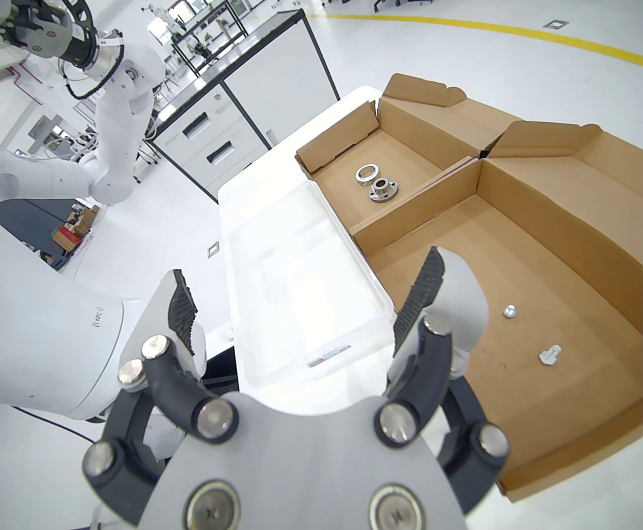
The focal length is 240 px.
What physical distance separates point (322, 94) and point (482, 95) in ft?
3.824

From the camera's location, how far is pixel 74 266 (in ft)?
11.530

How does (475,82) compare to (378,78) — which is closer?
(475,82)

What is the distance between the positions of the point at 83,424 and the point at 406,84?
7.840 feet

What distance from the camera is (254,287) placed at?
50.2 cm

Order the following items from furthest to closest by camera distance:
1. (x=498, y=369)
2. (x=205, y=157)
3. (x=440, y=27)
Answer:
(x=440, y=27) > (x=205, y=157) > (x=498, y=369)

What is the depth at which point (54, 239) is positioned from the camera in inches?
124.74

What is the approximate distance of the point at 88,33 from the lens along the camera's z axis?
32.3 cm

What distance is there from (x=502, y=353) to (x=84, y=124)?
5.862 meters

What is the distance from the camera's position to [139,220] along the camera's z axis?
3.185m

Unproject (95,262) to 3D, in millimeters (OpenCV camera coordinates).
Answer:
(-2861, 94, 3164)

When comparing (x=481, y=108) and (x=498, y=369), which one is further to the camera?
(x=481, y=108)

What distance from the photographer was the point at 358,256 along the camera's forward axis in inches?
11.87

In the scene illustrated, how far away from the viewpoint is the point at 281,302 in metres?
0.450

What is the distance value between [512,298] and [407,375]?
1.003ft

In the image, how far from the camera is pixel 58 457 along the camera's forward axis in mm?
1705

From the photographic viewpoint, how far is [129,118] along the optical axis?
45.6 centimetres

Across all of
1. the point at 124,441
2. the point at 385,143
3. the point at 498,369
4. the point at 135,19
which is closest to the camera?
the point at 124,441

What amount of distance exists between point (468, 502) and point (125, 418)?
93 mm

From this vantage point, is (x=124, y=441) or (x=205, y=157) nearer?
(x=124, y=441)

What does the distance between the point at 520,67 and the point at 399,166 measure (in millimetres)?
1786

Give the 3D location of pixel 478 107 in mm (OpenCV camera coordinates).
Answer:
(417, -364, 559)

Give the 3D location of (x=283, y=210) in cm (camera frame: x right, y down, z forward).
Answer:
(-5.3, -8.8, 46.7)
